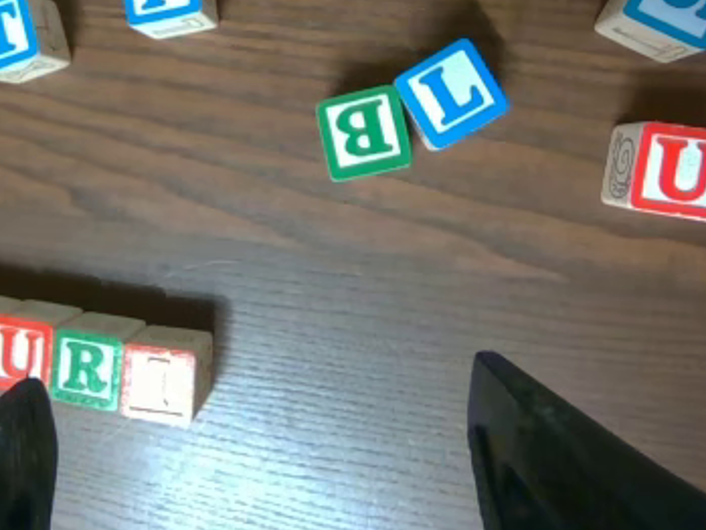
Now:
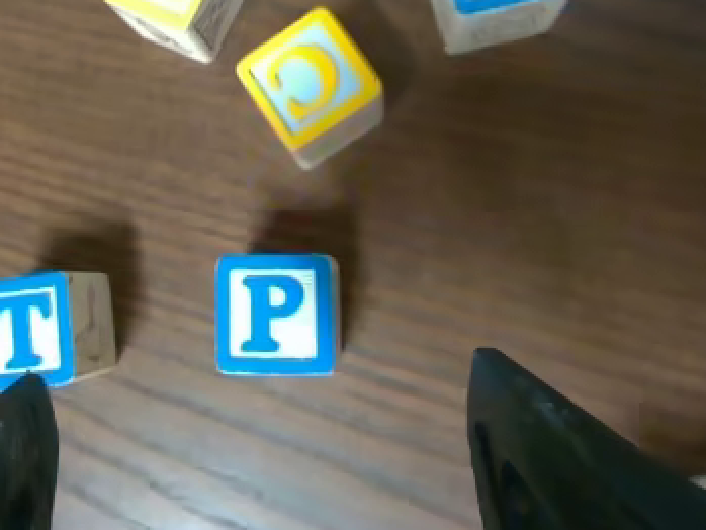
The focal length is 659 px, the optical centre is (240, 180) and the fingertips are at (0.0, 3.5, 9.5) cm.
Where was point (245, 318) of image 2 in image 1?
out of view
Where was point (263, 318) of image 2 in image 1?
out of view
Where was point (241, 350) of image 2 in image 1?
[143, 10]
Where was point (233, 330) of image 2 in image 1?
[135, 0]
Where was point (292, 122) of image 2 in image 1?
out of view
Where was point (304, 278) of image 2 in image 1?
out of view
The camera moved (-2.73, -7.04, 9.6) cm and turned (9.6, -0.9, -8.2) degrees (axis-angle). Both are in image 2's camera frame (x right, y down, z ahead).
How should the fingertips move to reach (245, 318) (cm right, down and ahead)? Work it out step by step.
Same point in image 1: out of view, so can't triangulate
Estimated depth: about 16.7 cm
Right of the camera = (x - centre x) * depth / focal length = (245 - 240) * 16.7 / 659 = 0.1 cm
Down from the camera = (y - centre y) * depth / focal length = (318 - 180) * 16.7 / 659 = 3.5 cm
Offset = (right, down, depth) - fingertips = (0.1, 3.5, 16.7) - (0.0, 3.5, 9.5) = (0.1, 0.0, 7.2) cm
Would the fingertips close on that exact spot? no
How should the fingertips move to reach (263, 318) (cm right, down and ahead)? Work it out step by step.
Same point in image 1: out of view, so can't triangulate
Estimated depth: about 16.7 cm
Right of the camera = (x - centre x) * depth / focal length = (263 - 240) * 16.7 / 659 = 0.6 cm
Down from the camera = (y - centre y) * depth / focal length = (318 - 180) * 16.7 / 659 = 3.5 cm
Offset = (right, down, depth) - fingertips = (0.6, 3.5, 16.7) - (0.0, 3.5, 9.5) = (0.6, 0.0, 7.2) cm
Would the fingertips close on that exact spot? no
